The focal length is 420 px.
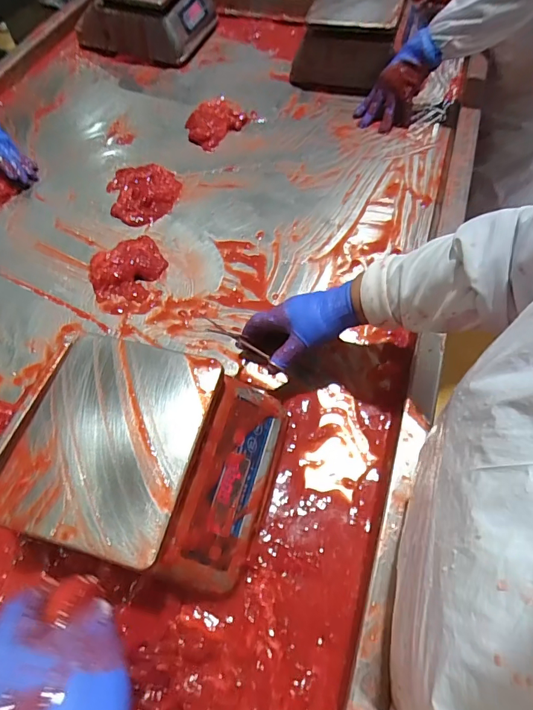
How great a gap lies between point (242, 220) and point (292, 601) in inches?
24.23

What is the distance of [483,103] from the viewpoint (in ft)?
2.95

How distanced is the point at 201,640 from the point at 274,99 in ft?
3.23

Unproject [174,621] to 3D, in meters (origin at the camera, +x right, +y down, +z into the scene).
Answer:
(-0.098, 0.284, 0.450)

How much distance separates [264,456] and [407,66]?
749mm

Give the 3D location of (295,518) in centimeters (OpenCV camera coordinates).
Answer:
(3.5, 19.8, 51.1)

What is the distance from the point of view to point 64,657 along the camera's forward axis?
0.772ft

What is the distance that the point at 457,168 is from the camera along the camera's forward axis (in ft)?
2.41

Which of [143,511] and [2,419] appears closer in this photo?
[143,511]

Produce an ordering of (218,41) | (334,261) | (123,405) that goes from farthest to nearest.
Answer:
(218,41), (334,261), (123,405)

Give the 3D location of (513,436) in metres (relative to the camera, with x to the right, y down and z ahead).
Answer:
(0.136, 0.045, 0.233)

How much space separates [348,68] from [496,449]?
3.006 feet

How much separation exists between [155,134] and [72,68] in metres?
0.30

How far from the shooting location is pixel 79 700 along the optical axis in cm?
22.5

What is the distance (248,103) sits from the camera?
0.94 meters

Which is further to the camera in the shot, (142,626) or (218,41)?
(218,41)

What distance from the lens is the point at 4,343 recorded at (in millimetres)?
669

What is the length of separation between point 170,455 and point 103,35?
3.539ft

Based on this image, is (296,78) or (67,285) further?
(296,78)

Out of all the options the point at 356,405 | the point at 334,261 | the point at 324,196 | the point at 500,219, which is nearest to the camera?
the point at 500,219

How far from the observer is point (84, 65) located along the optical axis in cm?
97.0

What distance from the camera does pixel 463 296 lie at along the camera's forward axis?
0.42m

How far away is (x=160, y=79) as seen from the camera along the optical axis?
3.105ft
